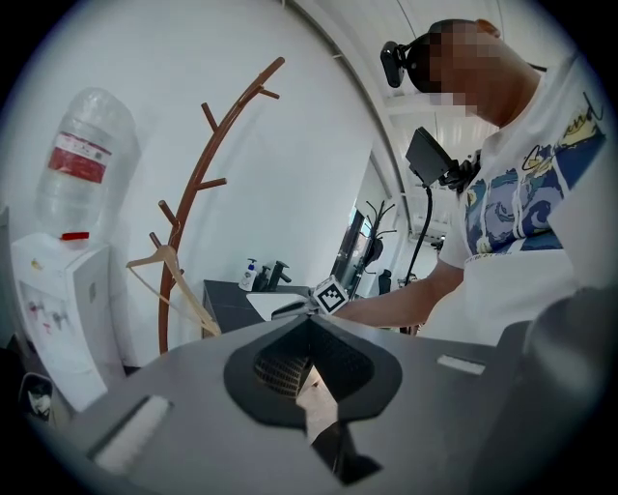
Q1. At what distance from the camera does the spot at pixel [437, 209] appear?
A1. Maybe 286.6 cm.

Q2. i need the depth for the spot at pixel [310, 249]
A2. That's 113.3 cm.

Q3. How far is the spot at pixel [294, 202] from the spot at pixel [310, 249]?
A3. About 39.8 cm apart.

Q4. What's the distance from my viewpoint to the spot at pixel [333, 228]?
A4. It's 128.1 cm away.

